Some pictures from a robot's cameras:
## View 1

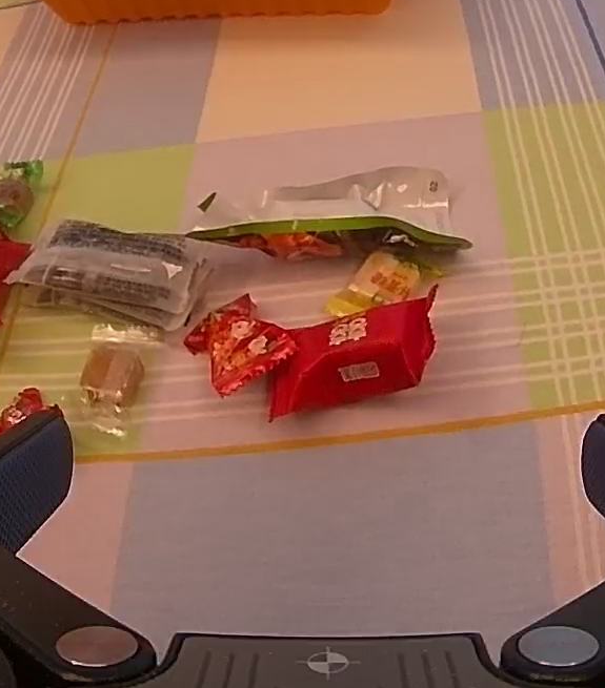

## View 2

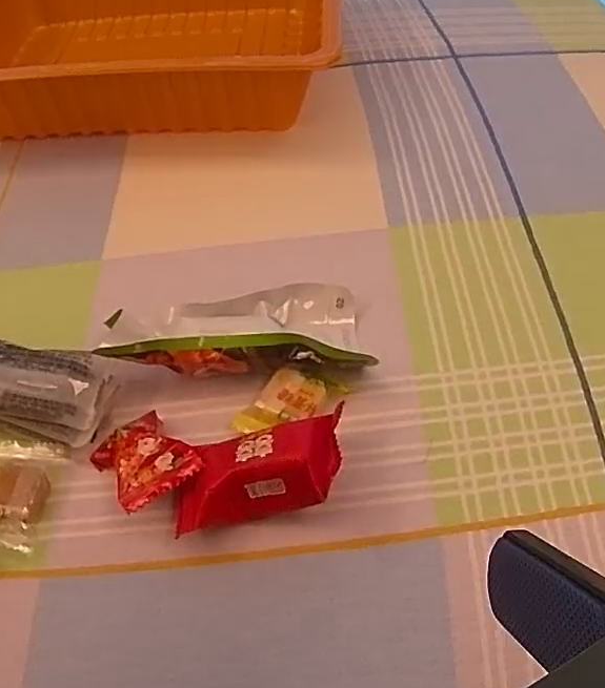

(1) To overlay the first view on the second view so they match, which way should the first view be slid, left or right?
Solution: left
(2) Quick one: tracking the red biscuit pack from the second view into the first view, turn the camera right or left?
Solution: right
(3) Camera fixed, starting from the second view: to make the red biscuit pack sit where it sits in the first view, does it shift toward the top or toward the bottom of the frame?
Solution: toward the top
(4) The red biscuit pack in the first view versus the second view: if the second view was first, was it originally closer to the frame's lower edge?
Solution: yes
